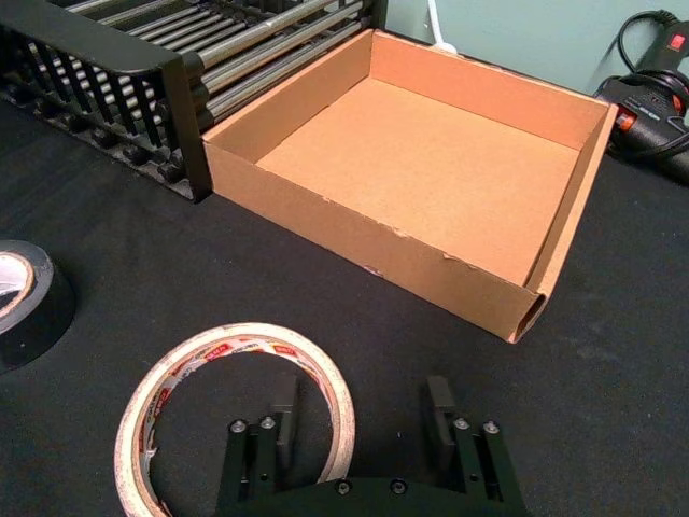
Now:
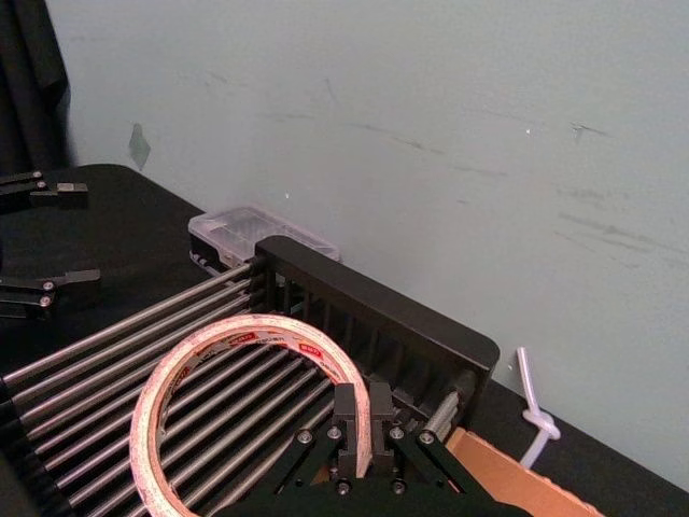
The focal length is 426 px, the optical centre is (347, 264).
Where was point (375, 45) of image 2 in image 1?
out of view
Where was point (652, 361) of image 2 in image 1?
out of view
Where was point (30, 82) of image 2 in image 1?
out of view
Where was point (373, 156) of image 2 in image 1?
out of view
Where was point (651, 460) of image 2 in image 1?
[530, 68]
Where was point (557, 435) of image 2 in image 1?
[457, 54]
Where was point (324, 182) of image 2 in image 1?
out of view
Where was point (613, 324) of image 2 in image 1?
out of view
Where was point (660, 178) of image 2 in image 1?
out of view
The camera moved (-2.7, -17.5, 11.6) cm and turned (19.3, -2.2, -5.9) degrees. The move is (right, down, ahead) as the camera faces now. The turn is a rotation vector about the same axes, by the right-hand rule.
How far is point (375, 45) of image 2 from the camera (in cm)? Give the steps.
In image 1: out of view, so can't triangulate
Depth ≈ 35.2 cm
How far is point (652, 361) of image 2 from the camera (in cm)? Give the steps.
In image 1: out of view, so can't triangulate
Depth ≈ 29.5 cm
